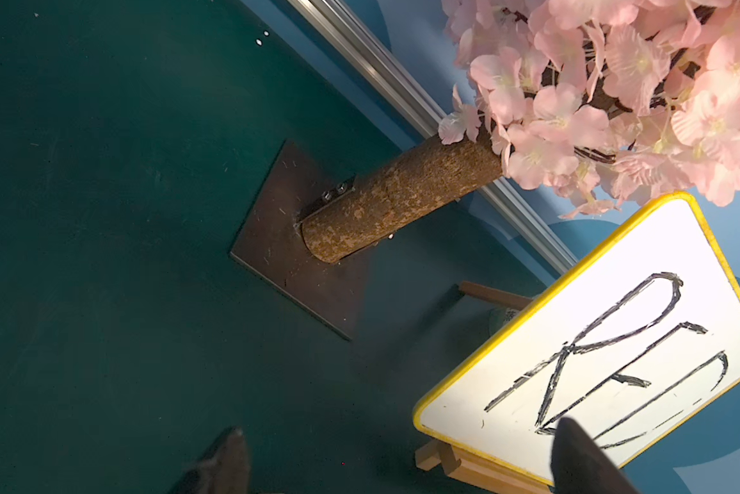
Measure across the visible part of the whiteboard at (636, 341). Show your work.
Actual span ~ 27.2 cm
Endpoints: (497, 461), (727, 264)
Span in pixels = sqrt((727 - 497)**2 + (461 - 264)**2) = 303 px
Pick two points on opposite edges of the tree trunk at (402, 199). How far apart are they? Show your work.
Actual span ~ 4.8 cm
Endpoints: (384, 165), (413, 221)
Span in pixels = sqrt((413 - 384)**2 + (221 - 165)**2) = 63 px
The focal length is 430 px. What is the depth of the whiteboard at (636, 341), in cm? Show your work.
Distance from the camera = focal length * actual span / span in pixels = 430 * 27.2 / 303 = 38.6 cm
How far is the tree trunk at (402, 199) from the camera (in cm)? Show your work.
Distance from the camera = focal length * actual span / span in pixels = 430 * 4.8 / 63 = 32.8 cm
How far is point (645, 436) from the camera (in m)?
0.505
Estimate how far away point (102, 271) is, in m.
0.273
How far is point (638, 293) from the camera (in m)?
0.352
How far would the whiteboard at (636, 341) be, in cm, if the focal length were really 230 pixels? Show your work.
Distance from the camera = focal length * actual span / span in pixels = 230 * 27.2 / 303 = 20.6 cm
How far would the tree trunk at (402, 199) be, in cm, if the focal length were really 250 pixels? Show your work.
Distance from the camera = focal length * actual span / span in pixels = 250 * 4.8 / 63 = 19.0 cm
